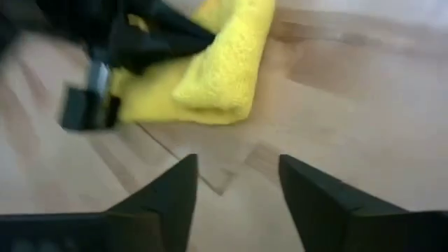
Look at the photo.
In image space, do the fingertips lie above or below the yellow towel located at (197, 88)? Below
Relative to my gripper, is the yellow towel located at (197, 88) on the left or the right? Left
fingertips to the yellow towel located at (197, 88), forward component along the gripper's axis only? About 57 millimetres
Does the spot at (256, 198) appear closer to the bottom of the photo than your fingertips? Yes
